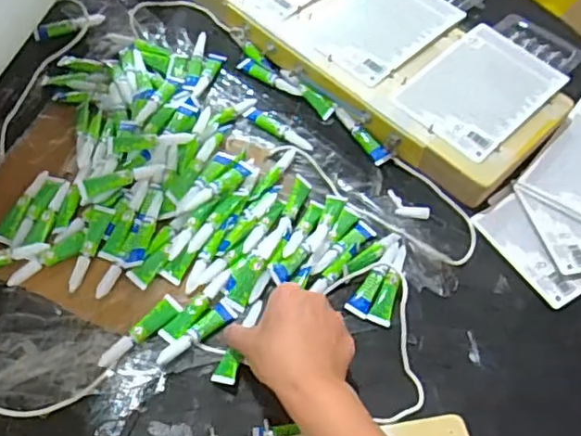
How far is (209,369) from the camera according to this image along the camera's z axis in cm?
49.7

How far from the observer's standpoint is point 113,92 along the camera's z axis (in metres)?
0.63

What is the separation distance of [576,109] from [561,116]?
6.0 cm

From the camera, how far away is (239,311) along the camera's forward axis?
52.8cm

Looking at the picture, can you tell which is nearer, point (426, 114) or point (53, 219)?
point (53, 219)

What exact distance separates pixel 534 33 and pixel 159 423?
62.2 centimetres

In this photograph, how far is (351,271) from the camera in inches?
21.88

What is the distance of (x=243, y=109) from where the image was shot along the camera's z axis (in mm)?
657

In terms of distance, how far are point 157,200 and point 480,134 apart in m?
0.32

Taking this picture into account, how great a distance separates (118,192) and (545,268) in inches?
15.93

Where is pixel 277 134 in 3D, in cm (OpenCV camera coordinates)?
(-1.4, -8.7, 64.0)

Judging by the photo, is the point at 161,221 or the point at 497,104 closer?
the point at 161,221

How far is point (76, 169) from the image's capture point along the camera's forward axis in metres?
0.58

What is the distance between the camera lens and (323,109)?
2.203ft

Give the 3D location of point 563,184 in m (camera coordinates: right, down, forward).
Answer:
(0.271, -0.033, 0.630)

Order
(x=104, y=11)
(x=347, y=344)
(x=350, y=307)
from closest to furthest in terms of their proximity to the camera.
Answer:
(x=347, y=344) < (x=350, y=307) < (x=104, y=11)

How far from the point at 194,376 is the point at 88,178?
208mm

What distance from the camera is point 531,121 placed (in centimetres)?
63.6

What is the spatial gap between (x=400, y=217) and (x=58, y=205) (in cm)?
32.7

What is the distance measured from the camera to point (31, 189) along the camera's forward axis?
1.841 ft

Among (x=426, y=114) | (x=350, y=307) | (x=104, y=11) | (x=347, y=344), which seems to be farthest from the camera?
(x=104, y=11)

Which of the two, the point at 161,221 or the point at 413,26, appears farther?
the point at 413,26

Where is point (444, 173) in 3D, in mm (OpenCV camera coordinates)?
(152, -44, 619)
